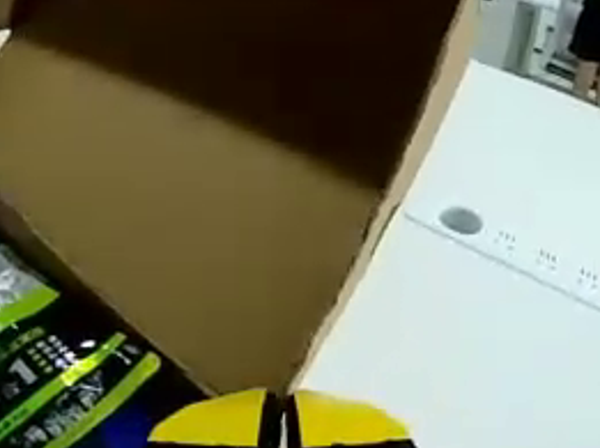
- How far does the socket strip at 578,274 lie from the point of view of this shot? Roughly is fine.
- 37 centimetres
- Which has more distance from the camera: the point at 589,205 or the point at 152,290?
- The point at 589,205
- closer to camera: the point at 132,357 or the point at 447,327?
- The point at 132,357
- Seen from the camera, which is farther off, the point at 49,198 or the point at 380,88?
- The point at 49,198
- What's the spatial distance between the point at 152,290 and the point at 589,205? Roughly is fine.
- 48 centimetres
